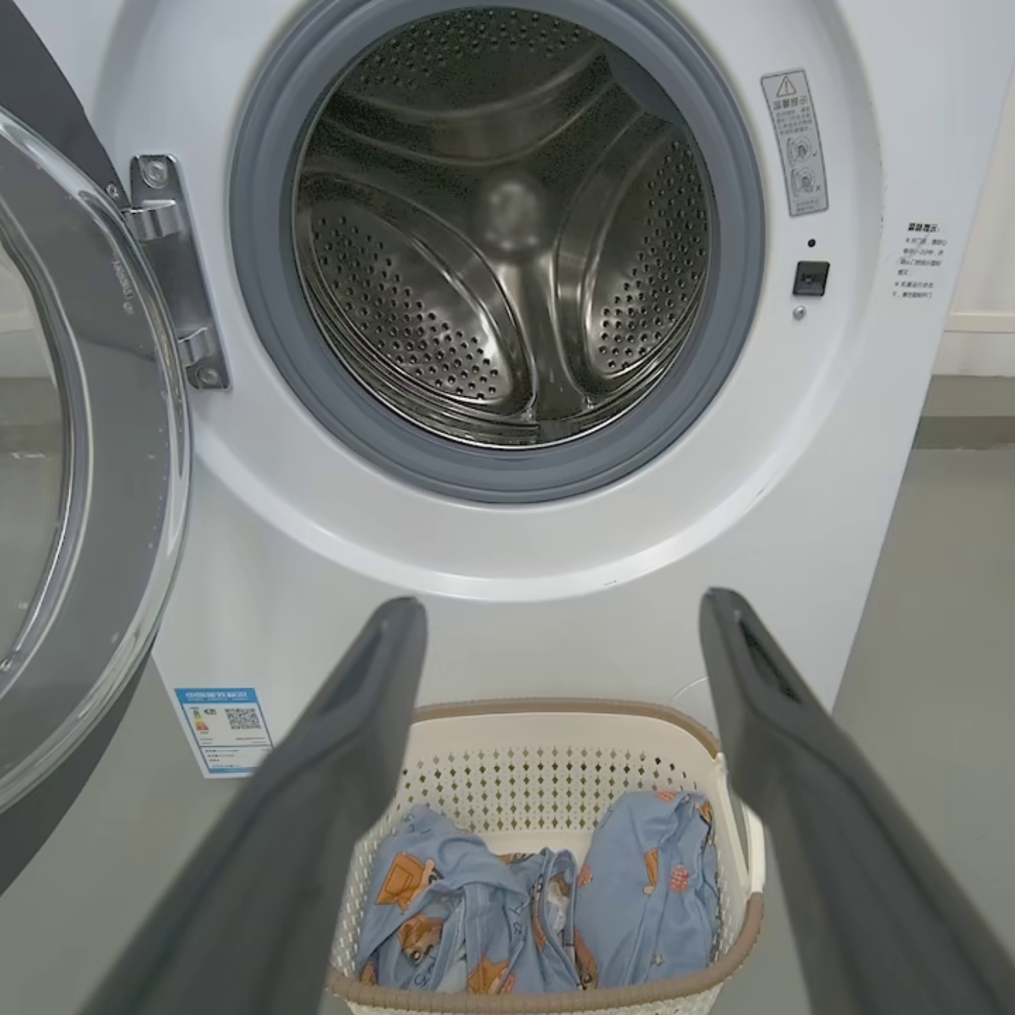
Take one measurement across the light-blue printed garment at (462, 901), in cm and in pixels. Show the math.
Physical size ≈ 13.9 cm
Edge pixels: (369, 894), (567, 910)
Apparent size = √((567 - 369)² + (910 - 894)²) = 199 px
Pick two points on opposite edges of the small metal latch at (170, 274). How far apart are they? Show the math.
Physical size ≈ 13.2 cm
Edge pixels: (141, 155), (198, 387)
Apparent size = √((198 - 141)² + (387 - 155)²) = 239 px
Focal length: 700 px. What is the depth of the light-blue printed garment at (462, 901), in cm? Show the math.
Distance = focal length · physical size / apparent size = 700 · 13.9 / 199 = 48.9 cm
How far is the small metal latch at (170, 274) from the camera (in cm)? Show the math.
Distance = focal length · physical size / apparent size = 700 · 13.2 / 239 = 38.7 cm
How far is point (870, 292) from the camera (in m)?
0.428
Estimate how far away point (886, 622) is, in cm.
84.7
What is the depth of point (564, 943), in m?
0.480
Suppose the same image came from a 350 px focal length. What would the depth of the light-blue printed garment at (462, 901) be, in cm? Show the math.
Distance = focal length · physical size / apparent size = 350 · 13.9 / 199 = 24.4 cm
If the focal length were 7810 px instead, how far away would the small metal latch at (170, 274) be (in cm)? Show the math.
Distance = focal length · physical size / apparent size = 7810 · 13.2 / 239 = 431.3 cm
